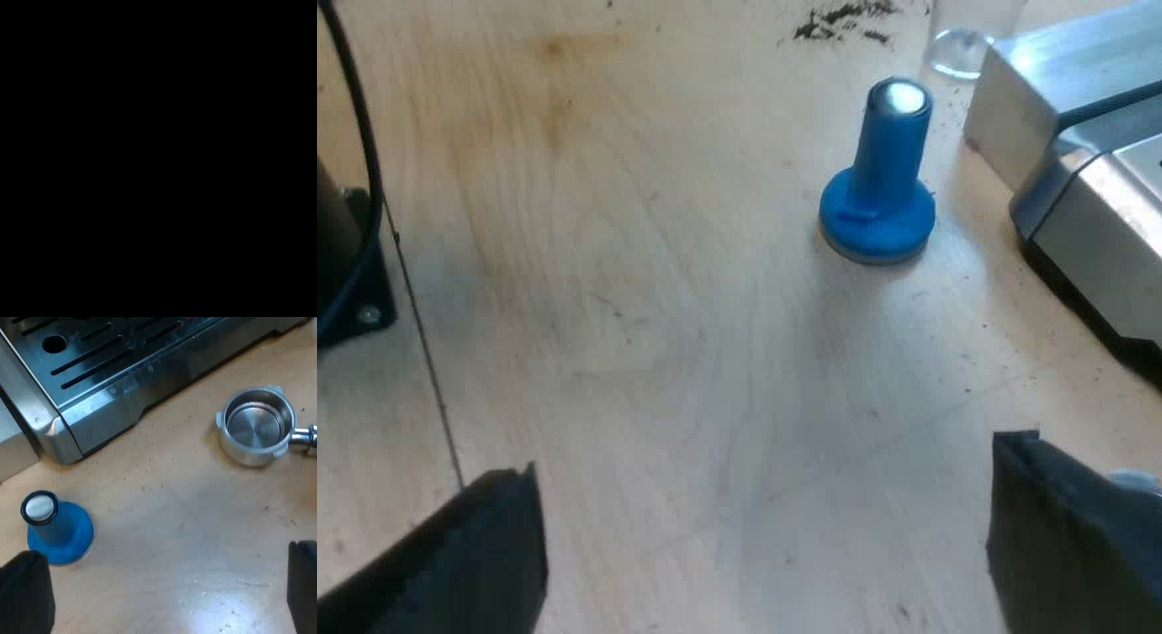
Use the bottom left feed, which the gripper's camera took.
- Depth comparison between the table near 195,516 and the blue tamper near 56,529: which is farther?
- The table.
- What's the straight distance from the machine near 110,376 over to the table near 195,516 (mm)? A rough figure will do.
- 133 millimeters.
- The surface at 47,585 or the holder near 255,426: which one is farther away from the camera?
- The holder near 255,426.
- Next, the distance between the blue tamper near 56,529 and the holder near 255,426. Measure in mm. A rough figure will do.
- 190 millimeters.
